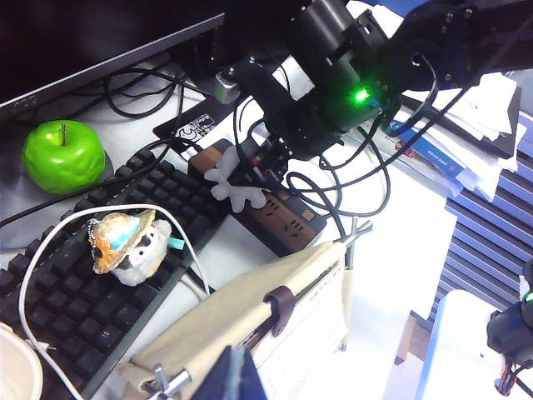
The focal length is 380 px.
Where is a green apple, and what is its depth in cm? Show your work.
Location: (63, 154)
Edge pixels: (49, 122), (76, 188)
Apparent span = sqrt((76 - 49)**2 + (188 - 122)**2) = 71 px
Real span ~ 7.7 cm
Depth = focal length * real span / apparent span = 380 * 7.7 / 71 = 41.2 cm
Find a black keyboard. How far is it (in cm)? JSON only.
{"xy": [89, 316], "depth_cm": 34.7}
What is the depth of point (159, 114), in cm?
59.0
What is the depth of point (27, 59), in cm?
32.8
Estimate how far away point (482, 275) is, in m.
1.094
